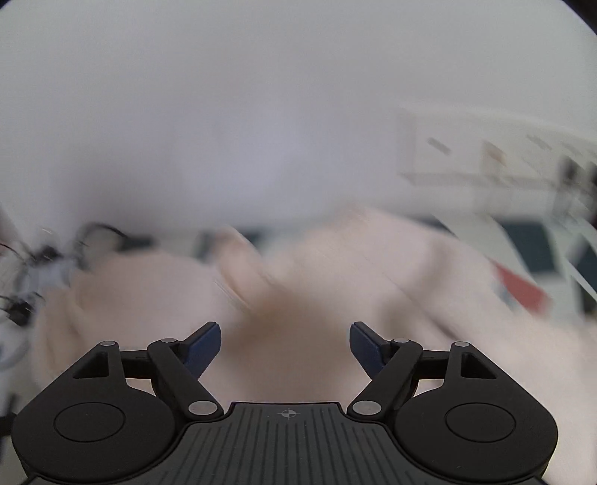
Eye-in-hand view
Query: Find the real distance, not the image one, between the spot at column 429, row 180 and the spot at column 227, row 168. [cm] Tell me briefly.
Result: ~25.7 cm
Query: Find the real distance, not the image one, between the spot at column 425, row 374 and the spot at column 326, row 216. [cm] Tell me briefly.
Result: ~30.8 cm
Query: Find the real distance, not the image one, between the spot at column 424, row 113 and the spot at column 372, row 113. [cm] Tell me briefly.
Result: ~6.2 cm
Query: Depth to the spot at column 424, row 113, please. [cm] Tell me briefly.
Result: The depth is 25.2 cm.
